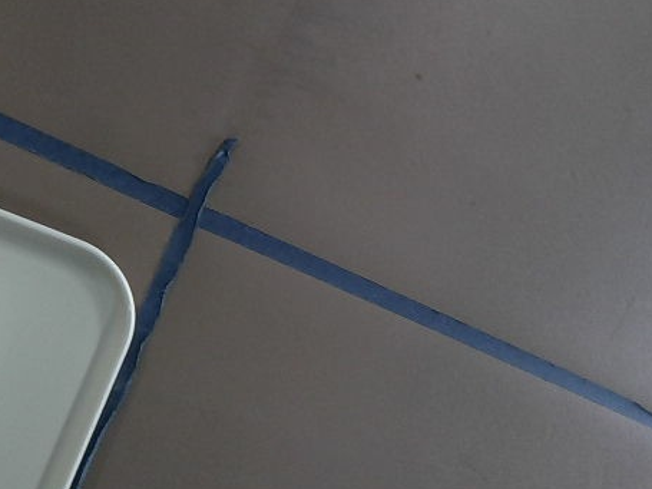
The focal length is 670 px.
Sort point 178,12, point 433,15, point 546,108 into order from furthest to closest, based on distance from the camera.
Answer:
point 546,108, point 433,15, point 178,12

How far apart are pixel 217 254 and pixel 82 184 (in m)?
0.066

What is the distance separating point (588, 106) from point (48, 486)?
0.339 meters

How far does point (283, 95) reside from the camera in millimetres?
315

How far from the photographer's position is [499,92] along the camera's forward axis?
0.363 m

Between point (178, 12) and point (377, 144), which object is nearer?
point (178, 12)

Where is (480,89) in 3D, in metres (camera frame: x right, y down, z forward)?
(0.081, -0.082, 0.359)

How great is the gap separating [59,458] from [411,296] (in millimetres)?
183

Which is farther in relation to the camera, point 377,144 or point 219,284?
point 377,144

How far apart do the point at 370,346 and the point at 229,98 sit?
139mm

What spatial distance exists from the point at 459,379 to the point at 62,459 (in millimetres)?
200

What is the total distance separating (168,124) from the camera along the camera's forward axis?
29.5 cm

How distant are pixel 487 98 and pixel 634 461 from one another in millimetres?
233

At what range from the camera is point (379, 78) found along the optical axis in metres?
0.335

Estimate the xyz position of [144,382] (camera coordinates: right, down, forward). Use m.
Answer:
(-0.081, 0.061, 0.291)

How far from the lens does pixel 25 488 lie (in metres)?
0.269

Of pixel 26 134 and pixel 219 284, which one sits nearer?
pixel 26 134

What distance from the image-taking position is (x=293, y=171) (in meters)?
0.318

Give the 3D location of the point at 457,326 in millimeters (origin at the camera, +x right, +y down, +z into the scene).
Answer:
(69, 43, 355)

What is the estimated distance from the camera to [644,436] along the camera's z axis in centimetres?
40.7

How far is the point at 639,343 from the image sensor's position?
0.404m

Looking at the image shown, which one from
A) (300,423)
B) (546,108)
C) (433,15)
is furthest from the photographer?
(546,108)

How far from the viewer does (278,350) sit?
316 millimetres
